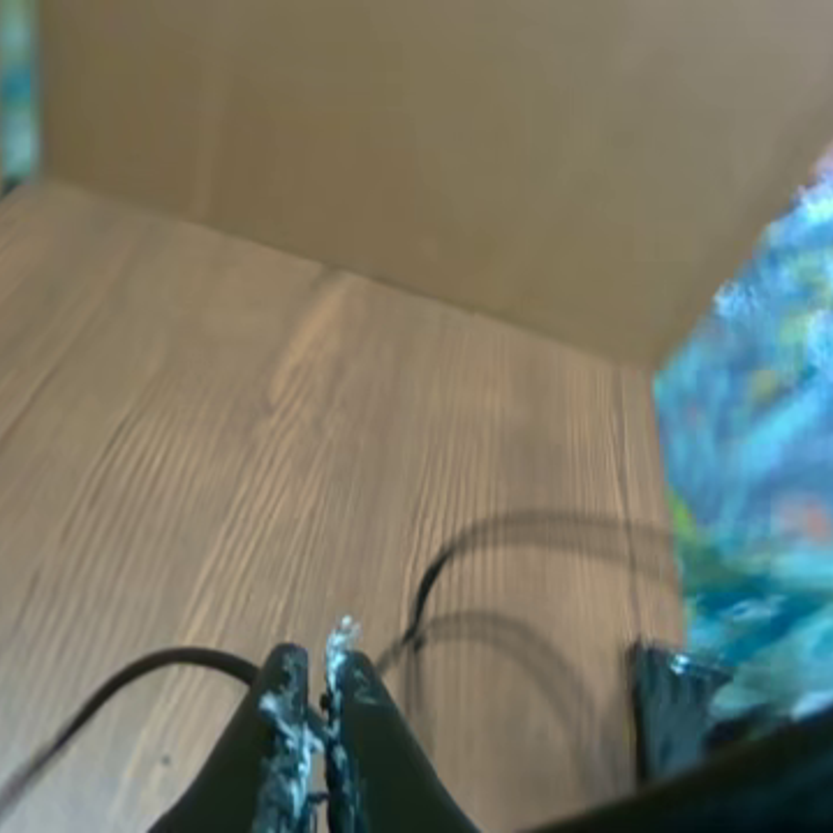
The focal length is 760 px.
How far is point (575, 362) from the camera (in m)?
0.92
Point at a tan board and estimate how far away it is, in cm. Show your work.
Location: (535, 158)
Edge pixels: (84, 183), (799, 183)
Apparent size = 799 - 84 = 715 px
Actual size ≈ 80.3 cm
Depth = focal length × actual size / apparent size = 760 × 80.3 / 715 = 85.4 cm
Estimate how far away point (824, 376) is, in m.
0.92
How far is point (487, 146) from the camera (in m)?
0.79
